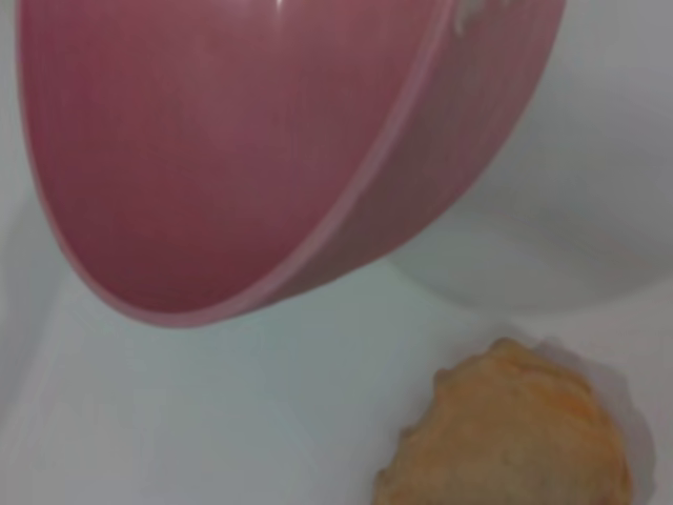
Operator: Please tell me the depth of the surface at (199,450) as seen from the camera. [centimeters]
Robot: 24.2 centimeters.
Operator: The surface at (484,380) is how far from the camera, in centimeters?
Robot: 18.6 centimeters.
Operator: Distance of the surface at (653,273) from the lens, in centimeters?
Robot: 19.5 centimeters.
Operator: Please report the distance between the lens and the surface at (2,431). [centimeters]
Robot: 28.7 centimeters.
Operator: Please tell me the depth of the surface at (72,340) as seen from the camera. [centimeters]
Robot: 28.9 centimeters.
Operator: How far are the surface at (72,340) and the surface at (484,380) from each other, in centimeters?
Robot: 19.2 centimeters.
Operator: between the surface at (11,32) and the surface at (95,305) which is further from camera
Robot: The surface at (11,32).
